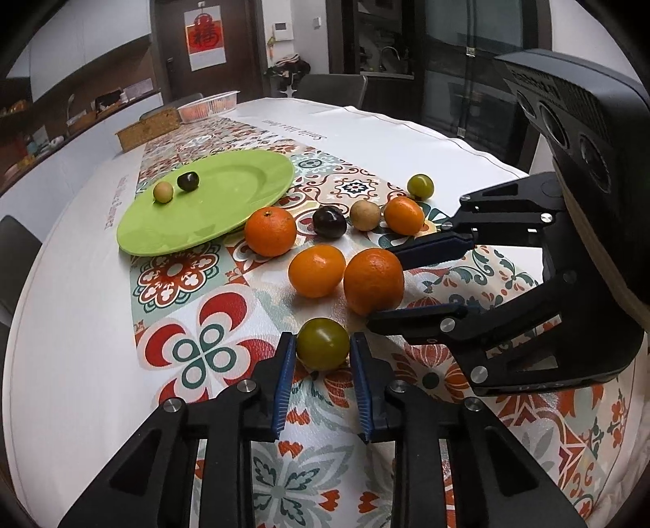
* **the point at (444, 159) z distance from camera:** 331mm
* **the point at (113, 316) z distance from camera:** 156mm
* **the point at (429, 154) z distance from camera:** 339mm
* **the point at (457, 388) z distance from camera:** 114mm
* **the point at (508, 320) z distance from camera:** 76mm
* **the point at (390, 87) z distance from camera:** 1816mm
